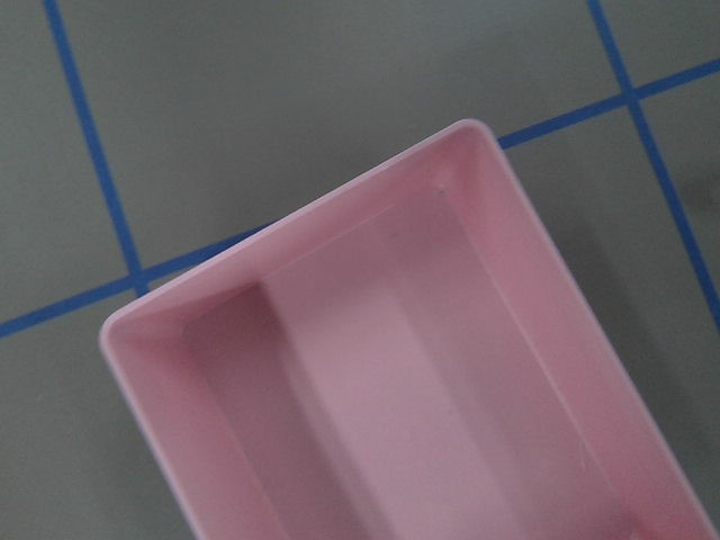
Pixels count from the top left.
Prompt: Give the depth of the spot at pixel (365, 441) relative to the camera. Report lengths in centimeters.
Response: 37.9 cm.

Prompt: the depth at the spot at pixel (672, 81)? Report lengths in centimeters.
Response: 41.3 cm.

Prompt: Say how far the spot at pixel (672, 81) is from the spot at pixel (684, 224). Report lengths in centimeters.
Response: 11.5 cm.

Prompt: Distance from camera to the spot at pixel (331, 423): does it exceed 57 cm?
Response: No.

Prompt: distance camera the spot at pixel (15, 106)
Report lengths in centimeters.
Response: 39.3 cm.

